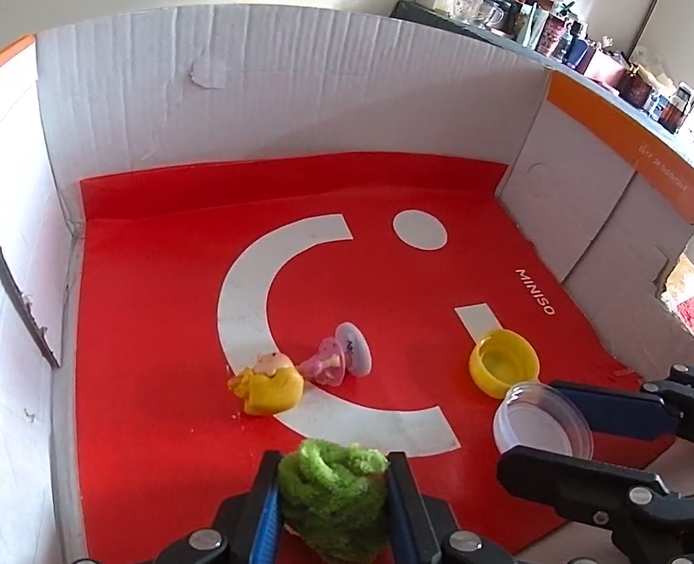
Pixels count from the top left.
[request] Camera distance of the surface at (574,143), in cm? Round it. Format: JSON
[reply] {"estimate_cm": 21}
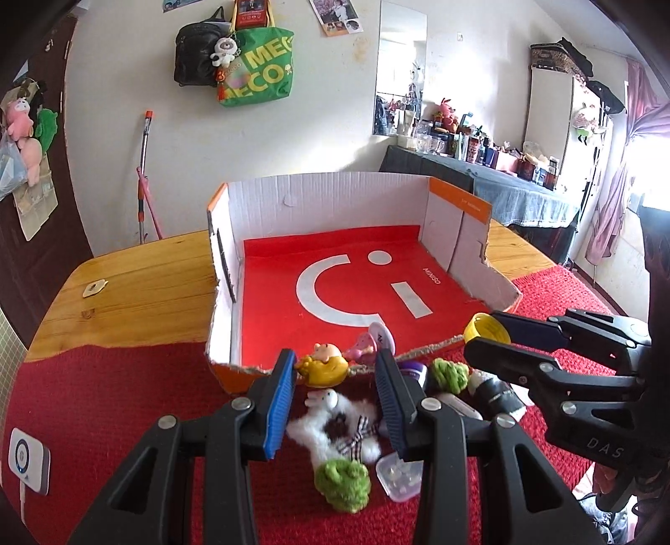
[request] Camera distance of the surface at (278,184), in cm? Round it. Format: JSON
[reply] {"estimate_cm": 29}
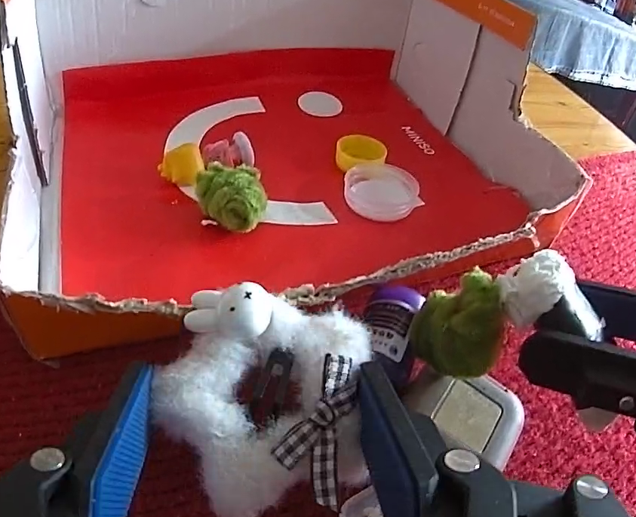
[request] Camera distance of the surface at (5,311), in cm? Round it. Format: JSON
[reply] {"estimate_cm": 13}
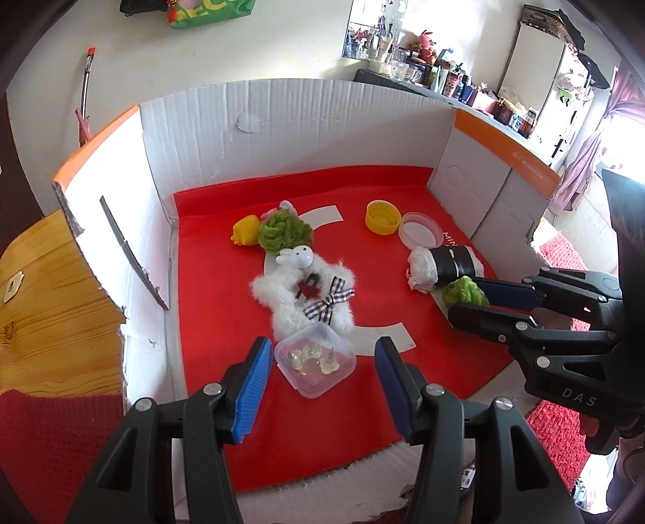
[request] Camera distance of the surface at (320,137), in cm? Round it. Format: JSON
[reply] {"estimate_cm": 18}
